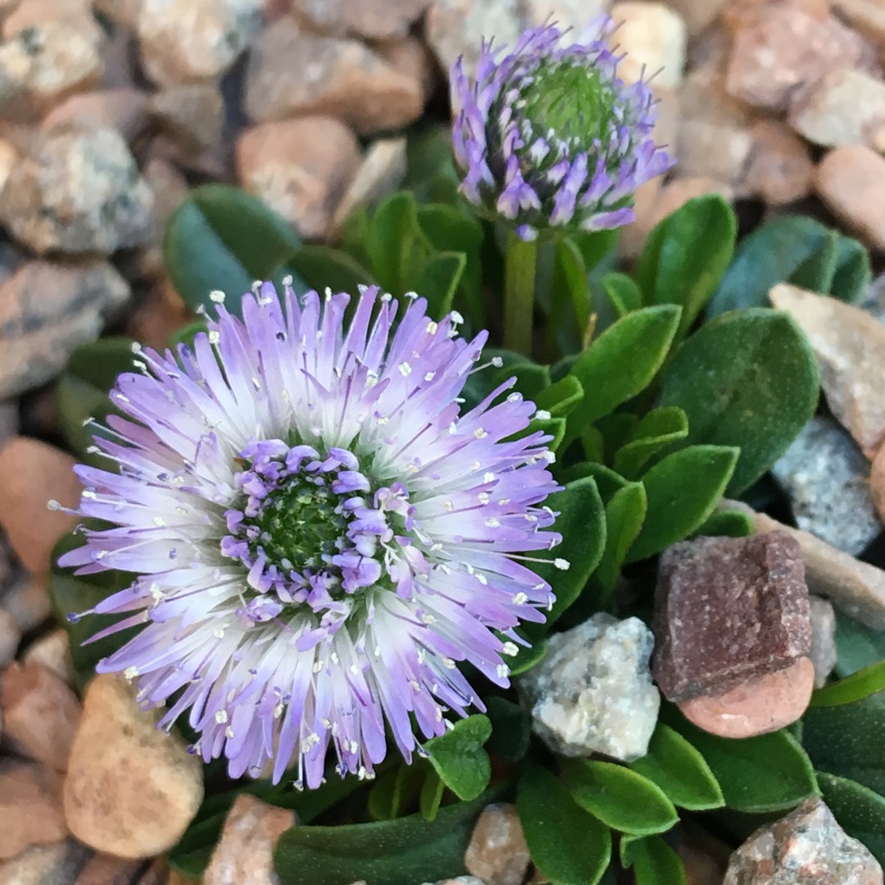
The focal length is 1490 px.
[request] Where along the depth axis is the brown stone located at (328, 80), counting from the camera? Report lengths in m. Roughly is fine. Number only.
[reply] 0.10
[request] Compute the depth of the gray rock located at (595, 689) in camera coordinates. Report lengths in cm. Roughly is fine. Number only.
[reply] 7
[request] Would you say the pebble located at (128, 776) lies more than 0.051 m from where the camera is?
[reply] yes
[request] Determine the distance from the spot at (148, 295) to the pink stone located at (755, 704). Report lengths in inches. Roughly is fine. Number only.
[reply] 2
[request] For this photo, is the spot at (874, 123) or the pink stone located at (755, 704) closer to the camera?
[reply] pink stone located at (755, 704)
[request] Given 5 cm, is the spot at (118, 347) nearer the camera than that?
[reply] no
